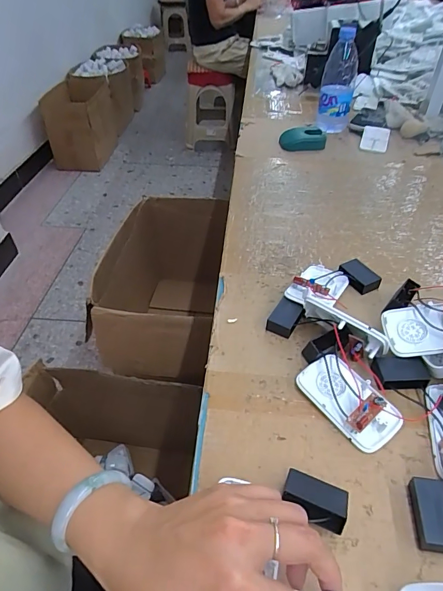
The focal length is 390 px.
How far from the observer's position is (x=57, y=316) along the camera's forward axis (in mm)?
1488

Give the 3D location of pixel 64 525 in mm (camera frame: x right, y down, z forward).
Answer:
(-105, 154, 258)

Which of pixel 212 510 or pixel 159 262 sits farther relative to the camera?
pixel 159 262

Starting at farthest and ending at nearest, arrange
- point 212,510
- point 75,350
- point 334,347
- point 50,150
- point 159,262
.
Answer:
point 50,150 → point 159,262 → point 75,350 → point 334,347 → point 212,510

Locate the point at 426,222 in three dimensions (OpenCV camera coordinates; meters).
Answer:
(0.331, -0.117, 0.624)

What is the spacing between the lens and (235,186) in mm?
687

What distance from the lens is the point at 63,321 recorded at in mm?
1459

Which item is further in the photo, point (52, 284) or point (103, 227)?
point (103, 227)

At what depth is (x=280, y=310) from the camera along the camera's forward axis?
0.45m

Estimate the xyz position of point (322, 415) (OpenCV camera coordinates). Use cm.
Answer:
(9.6, 11.4, 36.7)

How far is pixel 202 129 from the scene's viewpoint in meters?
2.52

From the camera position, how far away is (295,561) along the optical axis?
0.728 feet

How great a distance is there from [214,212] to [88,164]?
1.26m

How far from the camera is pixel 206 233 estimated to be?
147.9cm

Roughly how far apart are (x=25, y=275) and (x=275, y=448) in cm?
164.3

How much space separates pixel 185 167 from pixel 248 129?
5.254 ft

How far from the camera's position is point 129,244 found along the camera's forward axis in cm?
154.5

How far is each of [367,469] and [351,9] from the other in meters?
1.73

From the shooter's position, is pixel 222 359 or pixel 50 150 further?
pixel 50 150

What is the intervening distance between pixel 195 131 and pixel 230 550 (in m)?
2.62

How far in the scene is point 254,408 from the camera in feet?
1.22

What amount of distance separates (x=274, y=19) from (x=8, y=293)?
220.4 centimetres

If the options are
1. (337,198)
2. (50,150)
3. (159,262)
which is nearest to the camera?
(337,198)
